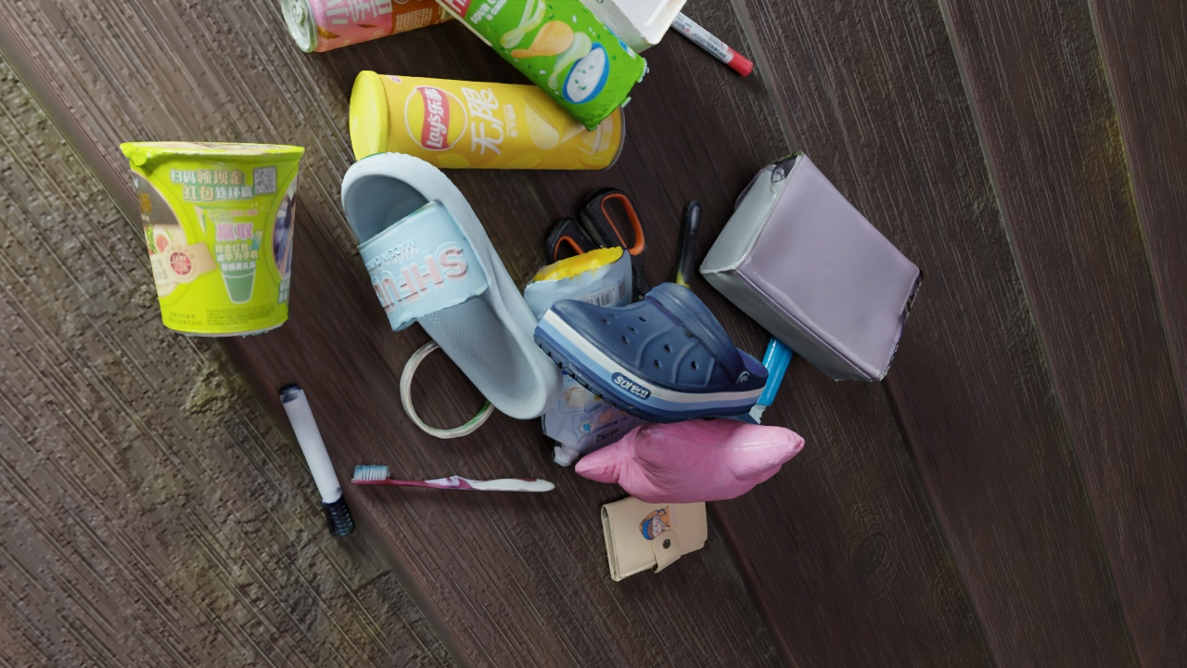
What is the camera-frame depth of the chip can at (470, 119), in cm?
68.1
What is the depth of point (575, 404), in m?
0.72
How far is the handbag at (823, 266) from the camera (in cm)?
84.9
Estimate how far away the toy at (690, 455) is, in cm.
73.4
